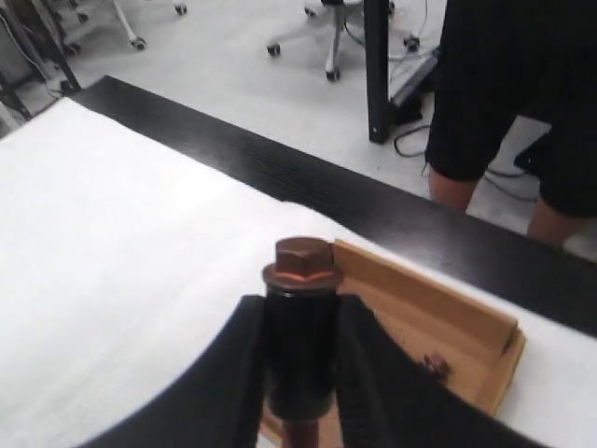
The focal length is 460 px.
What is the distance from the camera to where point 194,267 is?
433 millimetres

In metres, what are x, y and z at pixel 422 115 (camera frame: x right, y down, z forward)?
(0.434, -0.312, 1.615)

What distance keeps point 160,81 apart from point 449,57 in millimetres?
1645

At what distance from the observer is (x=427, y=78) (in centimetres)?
167.4

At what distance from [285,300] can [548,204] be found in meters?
0.89

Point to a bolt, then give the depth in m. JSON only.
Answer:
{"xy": [301, 263], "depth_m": 0.107}

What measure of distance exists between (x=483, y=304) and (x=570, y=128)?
1.744 ft

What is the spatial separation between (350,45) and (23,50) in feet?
5.04

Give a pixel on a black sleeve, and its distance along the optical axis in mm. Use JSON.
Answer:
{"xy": [300, 350], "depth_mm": 106}

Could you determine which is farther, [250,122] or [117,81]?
[250,122]

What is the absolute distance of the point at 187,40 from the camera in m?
2.31

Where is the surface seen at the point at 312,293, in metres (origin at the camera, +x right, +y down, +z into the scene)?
(0.003, 0.020, 0.103)

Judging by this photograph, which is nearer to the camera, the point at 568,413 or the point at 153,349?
the point at 568,413

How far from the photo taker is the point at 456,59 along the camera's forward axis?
71.1 cm

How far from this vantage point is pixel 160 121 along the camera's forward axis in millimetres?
608

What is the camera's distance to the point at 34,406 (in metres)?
0.37

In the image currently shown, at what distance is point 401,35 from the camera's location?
6.588ft

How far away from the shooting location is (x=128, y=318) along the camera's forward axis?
0.41 meters

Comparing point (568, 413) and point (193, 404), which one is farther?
point (568, 413)
